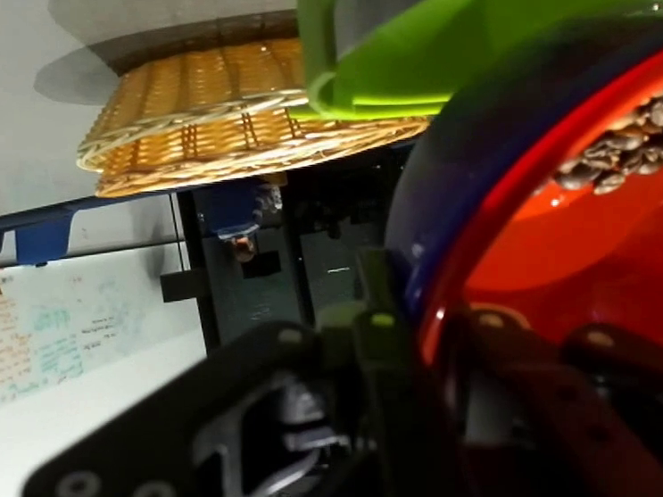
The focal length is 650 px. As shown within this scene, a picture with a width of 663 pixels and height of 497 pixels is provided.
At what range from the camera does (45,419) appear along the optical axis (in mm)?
4380

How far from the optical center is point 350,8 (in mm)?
162

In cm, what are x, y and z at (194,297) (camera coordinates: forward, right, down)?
(565.1, -119.4, 42.7)

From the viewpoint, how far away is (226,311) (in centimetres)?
592.2

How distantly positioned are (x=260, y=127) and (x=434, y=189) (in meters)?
0.231

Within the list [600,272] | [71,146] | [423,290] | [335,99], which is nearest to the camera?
[423,290]

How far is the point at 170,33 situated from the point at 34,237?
13.733 ft

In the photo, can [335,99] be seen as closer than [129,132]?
Yes

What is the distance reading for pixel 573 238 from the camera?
23.0cm

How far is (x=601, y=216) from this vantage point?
0.228m

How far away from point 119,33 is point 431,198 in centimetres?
25.3

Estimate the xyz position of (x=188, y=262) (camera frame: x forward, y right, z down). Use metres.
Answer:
(5.778, -1.279, 0.127)

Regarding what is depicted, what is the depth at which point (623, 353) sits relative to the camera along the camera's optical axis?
0.395 ft

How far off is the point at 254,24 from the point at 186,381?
291 millimetres

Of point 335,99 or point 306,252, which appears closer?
point 335,99

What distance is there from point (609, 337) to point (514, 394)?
0.099 ft

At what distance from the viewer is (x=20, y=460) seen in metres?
4.167

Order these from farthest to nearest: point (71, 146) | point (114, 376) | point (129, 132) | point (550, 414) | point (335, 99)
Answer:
point (114, 376)
point (71, 146)
point (129, 132)
point (335, 99)
point (550, 414)

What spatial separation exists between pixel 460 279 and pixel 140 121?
0.262 meters

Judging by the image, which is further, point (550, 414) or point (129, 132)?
point (129, 132)

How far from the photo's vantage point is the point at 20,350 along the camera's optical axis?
170.71 inches

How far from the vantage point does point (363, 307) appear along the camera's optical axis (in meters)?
0.140

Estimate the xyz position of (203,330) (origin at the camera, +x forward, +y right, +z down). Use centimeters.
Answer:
(586.1, -116.3, 74.0)
